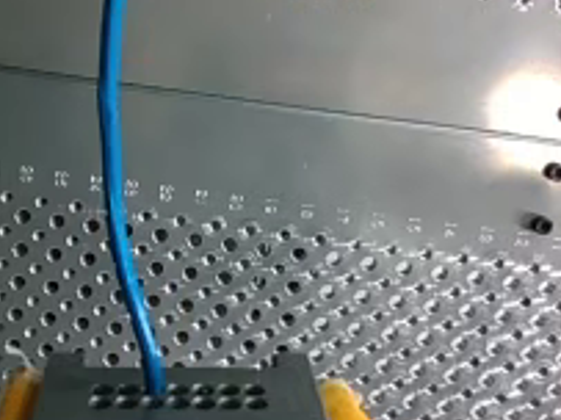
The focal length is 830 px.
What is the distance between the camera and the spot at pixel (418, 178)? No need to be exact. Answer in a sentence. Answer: The depth of the spot at pixel (418, 178) is 47 centimeters.
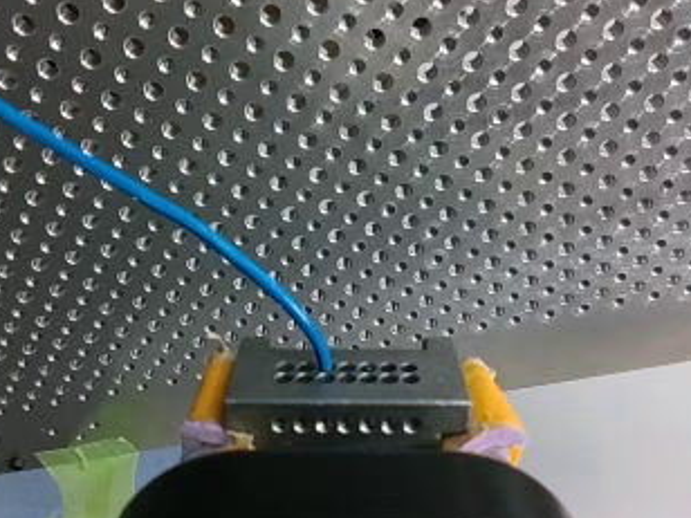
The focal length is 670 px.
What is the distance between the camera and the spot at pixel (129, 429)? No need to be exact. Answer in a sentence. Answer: The depth of the spot at pixel (129, 429) is 47 centimeters.
